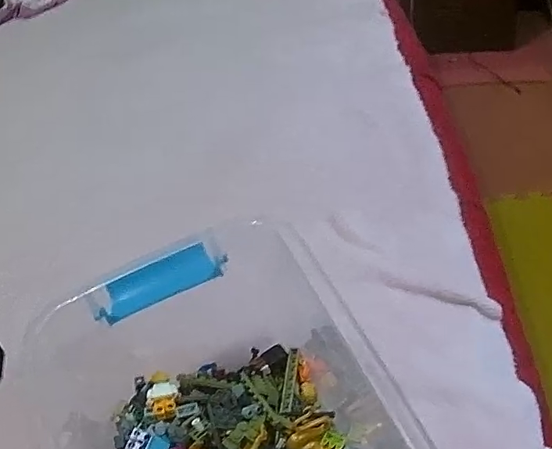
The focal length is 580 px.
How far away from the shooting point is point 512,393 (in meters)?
0.425

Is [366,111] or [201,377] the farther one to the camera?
[366,111]

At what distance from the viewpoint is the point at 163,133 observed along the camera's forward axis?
772mm

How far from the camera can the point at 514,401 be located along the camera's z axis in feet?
1.370

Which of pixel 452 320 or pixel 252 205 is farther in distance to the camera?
pixel 252 205

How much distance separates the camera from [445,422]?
1.329 feet

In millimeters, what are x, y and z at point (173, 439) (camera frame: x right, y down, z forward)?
(-70, 145, 374)

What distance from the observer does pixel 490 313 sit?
481 millimetres

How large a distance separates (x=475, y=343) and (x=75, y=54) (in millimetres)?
959

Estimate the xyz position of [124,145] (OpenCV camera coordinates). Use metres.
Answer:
(-0.202, -0.111, 0.768)

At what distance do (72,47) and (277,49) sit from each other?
0.483 m

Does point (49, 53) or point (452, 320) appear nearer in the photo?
point (452, 320)

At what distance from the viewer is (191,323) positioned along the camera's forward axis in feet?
1.545

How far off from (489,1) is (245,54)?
3.438 feet

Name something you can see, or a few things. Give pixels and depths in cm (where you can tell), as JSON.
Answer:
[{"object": "clear plastic box", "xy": [350, 306]}, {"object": "pink bed sheet", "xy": [166, 106], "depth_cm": 83.2}, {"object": "blue latch", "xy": [159, 282], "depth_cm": 40.8}]

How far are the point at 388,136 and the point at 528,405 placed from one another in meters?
0.375

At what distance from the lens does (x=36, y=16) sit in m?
1.401

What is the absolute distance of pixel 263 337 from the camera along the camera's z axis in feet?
1.533
